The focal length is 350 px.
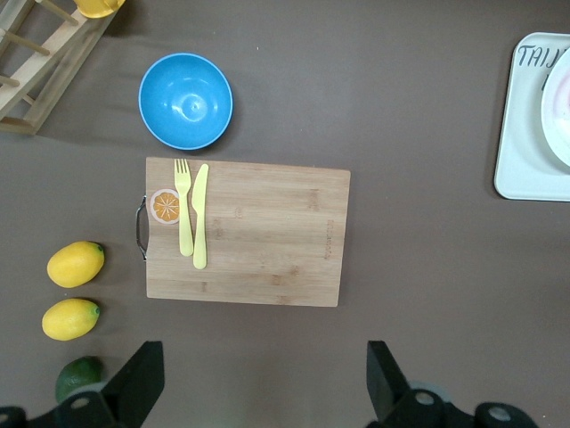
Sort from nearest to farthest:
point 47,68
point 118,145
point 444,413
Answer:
point 444,413
point 47,68
point 118,145

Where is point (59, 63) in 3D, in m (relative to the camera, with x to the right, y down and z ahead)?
(-0.346, -0.233, 0.517)

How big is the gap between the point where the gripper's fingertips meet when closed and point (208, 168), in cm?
42.9

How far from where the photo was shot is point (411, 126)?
0.569 m

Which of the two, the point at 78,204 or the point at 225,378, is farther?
the point at 225,378

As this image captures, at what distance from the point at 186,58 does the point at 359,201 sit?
34.9cm

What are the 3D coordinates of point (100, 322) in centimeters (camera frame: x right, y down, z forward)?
(-33.0, 18.4, 60.2)

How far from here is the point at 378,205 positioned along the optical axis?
589mm

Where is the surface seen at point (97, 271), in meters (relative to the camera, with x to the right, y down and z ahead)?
(-0.311, 0.087, 0.560)

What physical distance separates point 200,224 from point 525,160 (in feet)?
1.832

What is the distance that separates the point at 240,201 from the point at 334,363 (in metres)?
0.343

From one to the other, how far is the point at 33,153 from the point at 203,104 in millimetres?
288

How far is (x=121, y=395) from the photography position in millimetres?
114

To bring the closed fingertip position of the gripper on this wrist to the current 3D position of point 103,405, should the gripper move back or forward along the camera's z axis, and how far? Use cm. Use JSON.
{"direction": "back", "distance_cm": 6.2}

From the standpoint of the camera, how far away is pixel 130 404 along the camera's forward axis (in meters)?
0.119

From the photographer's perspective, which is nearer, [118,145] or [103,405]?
[103,405]

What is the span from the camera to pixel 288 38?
539 millimetres

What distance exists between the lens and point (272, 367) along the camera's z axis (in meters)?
0.630

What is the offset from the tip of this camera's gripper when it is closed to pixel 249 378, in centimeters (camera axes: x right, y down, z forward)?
(-6.0, 23.2, 46.7)

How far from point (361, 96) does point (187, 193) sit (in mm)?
321

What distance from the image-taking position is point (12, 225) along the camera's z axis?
0.569 meters

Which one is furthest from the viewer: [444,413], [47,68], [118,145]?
[118,145]

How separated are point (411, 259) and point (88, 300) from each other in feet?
1.860

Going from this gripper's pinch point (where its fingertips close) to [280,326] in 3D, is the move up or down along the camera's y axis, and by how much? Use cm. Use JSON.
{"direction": "down", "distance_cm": 13.2}

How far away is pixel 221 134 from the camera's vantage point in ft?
1.677

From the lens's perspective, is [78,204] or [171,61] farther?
[78,204]

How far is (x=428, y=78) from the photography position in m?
0.558
